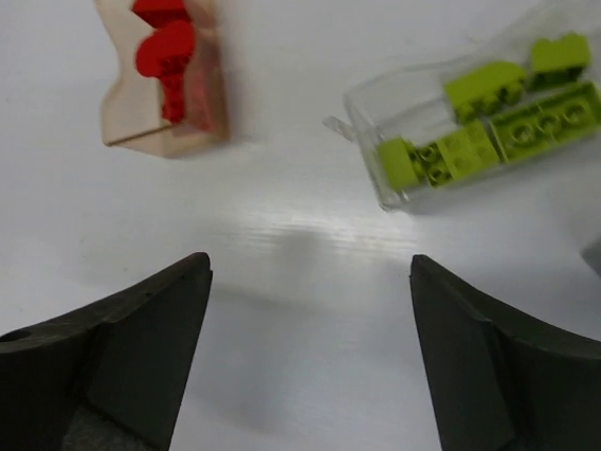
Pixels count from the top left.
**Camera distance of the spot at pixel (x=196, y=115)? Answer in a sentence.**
The spot at pixel (x=196, y=115) lies at roughly 32.4 centimetres from the camera.

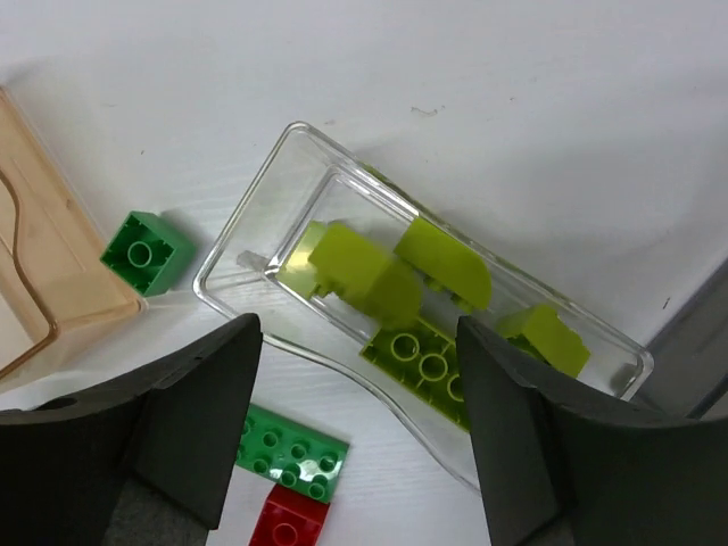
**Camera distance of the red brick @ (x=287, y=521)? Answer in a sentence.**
The red brick @ (x=287, y=521) lies at roughly 22.4 centimetres from the camera.

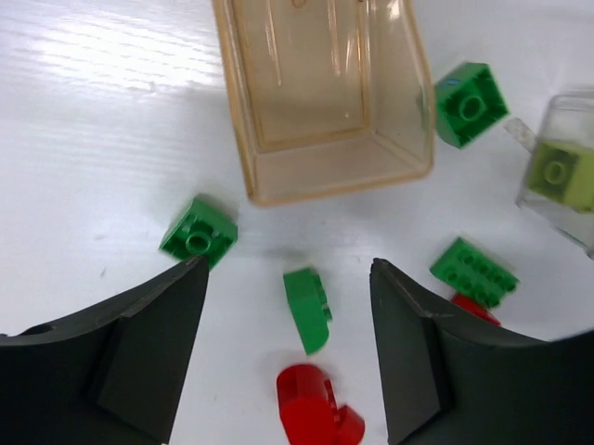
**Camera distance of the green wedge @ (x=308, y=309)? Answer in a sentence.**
The green wedge @ (x=308, y=309) lies at roughly 22.1 centimetres from the camera.

